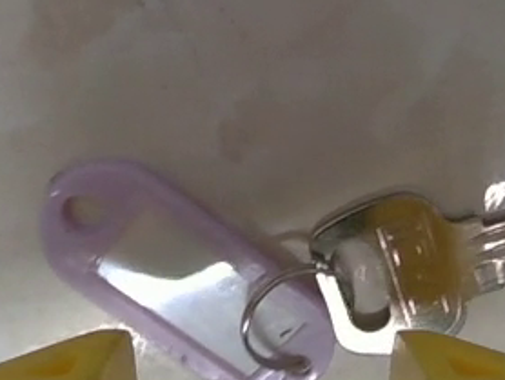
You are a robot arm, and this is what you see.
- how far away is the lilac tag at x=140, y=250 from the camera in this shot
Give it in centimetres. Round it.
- 11 cm
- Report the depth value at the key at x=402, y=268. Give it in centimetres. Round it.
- 11 cm
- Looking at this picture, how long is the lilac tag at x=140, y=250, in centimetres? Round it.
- 5 cm
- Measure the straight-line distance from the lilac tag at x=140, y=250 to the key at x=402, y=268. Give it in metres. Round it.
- 0.04 m
